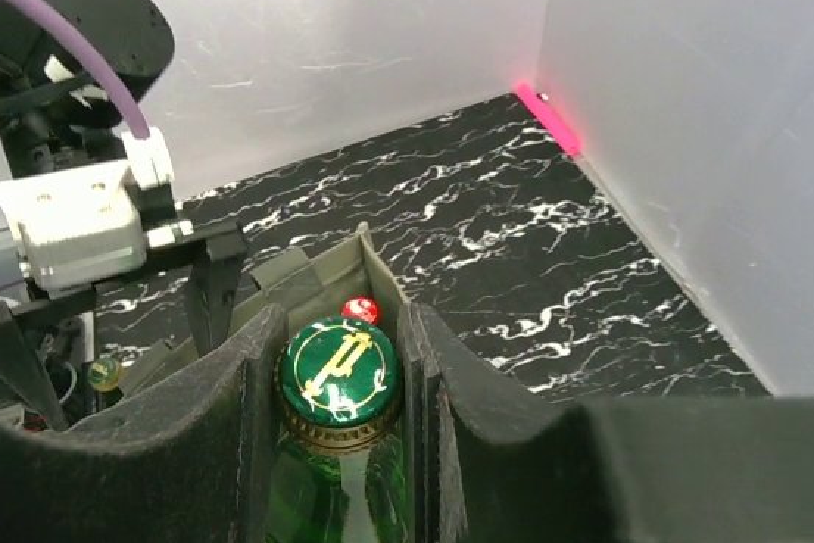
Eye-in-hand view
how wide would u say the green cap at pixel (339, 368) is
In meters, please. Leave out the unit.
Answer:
0.025
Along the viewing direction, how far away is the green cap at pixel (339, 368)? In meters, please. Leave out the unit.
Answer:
0.121
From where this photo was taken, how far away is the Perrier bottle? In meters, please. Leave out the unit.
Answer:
0.136
